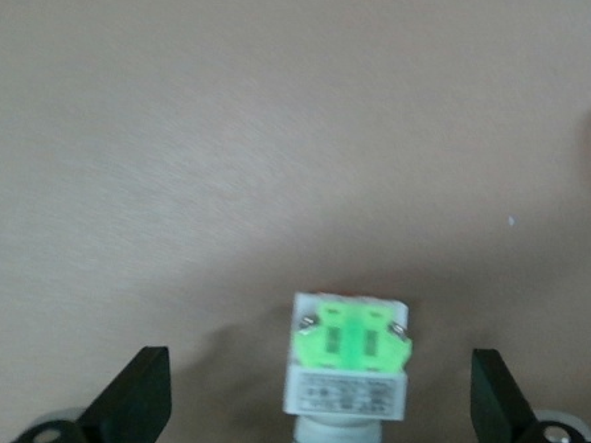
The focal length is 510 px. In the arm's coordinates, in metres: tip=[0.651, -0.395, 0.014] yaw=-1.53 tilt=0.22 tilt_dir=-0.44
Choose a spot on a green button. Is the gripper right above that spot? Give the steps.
Green button: at (348, 372)
Spot straight below the gripper: (322, 360)
Error right in the picture ~ 0.008 m
Error up in the picture ~ -0.003 m
Picture right, in the arm's axes = (cos(yaw), sin(yaw)) = (cos(-1.53), sin(-1.53)) = (0.041, -0.999)
Picture up, in the arm's axes = (-sin(yaw), cos(yaw)) = (0.999, 0.041)
Move = error right * picture right + error up * picture up = 0.008 * (0.041, -0.999) + (-0.003) * (0.999, 0.041) = (-0.003, -0.008) m
Target = tip + move = (0.651, -0.395) + (-0.003, -0.008) = (0.648, -0.403) m
Length of the move = sqrt((-0.003)**2 + (-0.008)**2) = 0.009 m
Lined up (within 0.02 m)? 0.009 < 0.02, so yes
